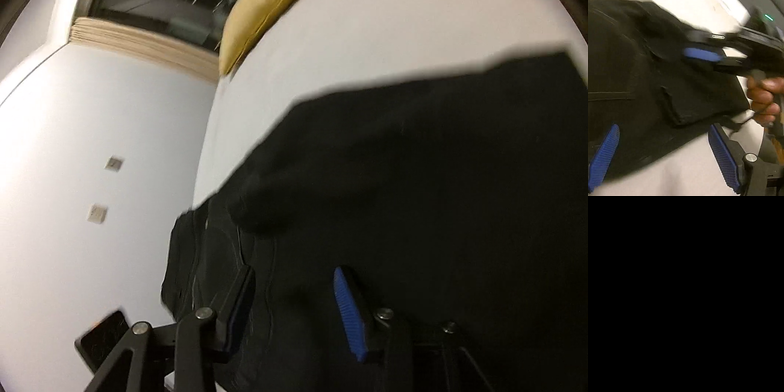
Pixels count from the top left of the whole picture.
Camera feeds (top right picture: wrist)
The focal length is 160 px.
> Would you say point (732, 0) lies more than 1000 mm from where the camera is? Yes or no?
yes
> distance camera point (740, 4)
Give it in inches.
64 in
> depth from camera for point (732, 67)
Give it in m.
0.30 m
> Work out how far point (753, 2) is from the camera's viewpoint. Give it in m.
1.71 m
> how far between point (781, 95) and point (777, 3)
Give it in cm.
217 cm
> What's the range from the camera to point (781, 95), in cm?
26 cm
